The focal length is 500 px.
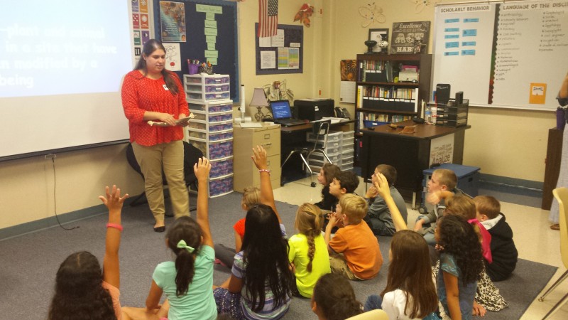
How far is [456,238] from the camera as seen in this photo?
2.32 m

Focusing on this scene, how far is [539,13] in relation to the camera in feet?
17.4

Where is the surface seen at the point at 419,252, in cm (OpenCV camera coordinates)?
(57, 39, 209)

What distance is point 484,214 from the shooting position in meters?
3.19

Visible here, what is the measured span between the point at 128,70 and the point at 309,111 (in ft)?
8.02

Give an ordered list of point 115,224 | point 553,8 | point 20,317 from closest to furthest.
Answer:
point 115,224
point 20,317
point 553,8

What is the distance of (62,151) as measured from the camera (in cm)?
426

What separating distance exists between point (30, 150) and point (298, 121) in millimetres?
3060

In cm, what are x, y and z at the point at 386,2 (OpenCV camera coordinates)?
(129, -198, 631)

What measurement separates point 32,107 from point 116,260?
97.5 inches

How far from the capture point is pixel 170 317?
7.38 feet

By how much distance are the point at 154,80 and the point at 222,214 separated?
138 centimetres

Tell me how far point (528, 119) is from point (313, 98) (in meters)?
2.70

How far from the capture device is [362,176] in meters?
5.30

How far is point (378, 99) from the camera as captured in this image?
249 inches

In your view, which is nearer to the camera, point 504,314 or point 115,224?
point 115,224

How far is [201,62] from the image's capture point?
534 cm

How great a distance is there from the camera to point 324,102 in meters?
6.48

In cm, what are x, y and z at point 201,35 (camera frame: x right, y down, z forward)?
(-88, -132, 532)

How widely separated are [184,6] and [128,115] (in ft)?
5.29

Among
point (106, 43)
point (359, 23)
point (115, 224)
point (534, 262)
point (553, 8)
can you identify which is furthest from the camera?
point (359, 23)

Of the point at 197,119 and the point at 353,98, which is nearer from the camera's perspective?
the point at 197,119

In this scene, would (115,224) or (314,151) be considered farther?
(314,151)
